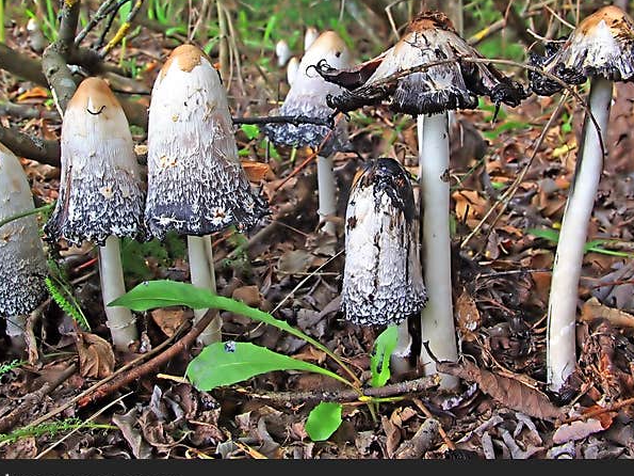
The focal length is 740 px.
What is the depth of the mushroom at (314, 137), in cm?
51.8
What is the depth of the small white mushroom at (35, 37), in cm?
73.2
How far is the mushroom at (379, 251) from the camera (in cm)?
40.1
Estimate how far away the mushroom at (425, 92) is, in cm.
37.8
